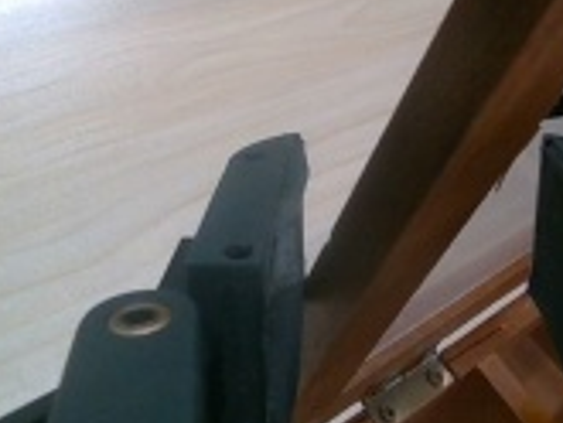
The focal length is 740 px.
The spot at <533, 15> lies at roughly 6.3 cm from the camera.
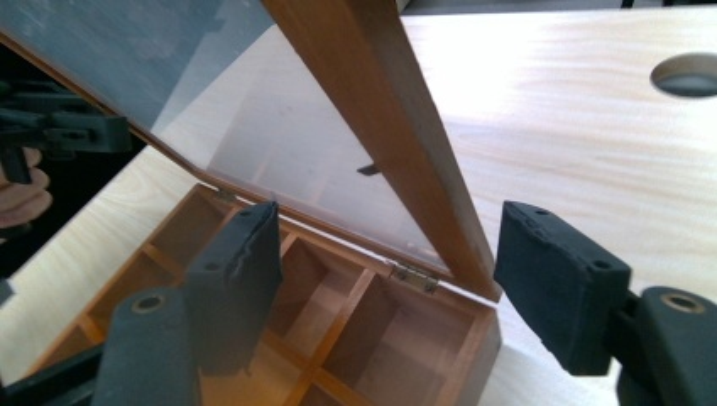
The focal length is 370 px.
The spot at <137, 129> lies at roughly 26.5 cm from the camera.
